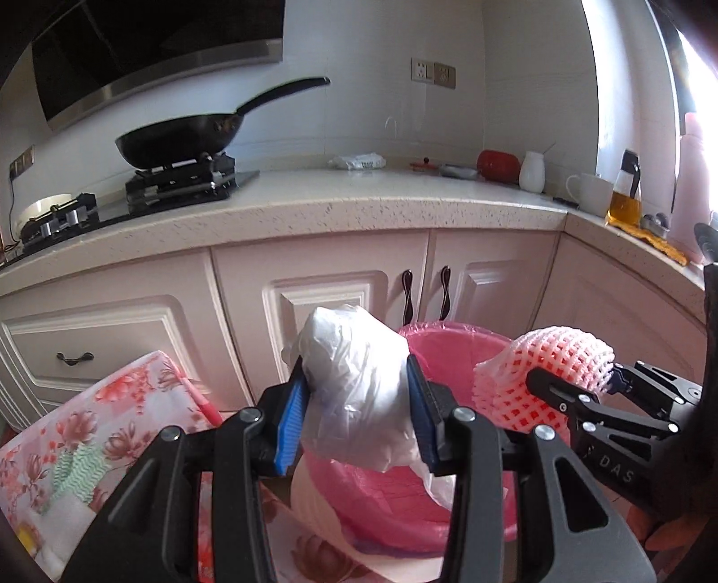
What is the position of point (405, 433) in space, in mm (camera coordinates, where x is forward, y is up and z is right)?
(107, -60, 21)

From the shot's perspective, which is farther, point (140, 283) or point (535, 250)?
point (535, 250)

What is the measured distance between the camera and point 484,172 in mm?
681

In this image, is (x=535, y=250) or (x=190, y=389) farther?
(x=535, y=250)

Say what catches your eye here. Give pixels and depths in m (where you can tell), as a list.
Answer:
- floral cloth [90,404]
- crumpled white plastic bag [359,386]: 0.106 m

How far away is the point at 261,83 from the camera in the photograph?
0.608m

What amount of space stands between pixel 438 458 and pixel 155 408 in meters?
0.344

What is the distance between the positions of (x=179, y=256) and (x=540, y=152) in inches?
35.88

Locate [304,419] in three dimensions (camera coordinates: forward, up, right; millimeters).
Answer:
(104, -51, -22)

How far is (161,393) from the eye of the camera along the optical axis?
276mm

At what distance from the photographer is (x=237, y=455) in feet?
0.191

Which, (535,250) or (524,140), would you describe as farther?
(524,140)

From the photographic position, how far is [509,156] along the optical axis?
0.628 metres

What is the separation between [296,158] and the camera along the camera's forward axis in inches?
29.90

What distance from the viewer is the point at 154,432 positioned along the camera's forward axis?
0.733 feet

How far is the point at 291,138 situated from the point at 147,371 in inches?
28.64

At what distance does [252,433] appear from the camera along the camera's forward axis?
2.79 inches

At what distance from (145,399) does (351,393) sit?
330mm
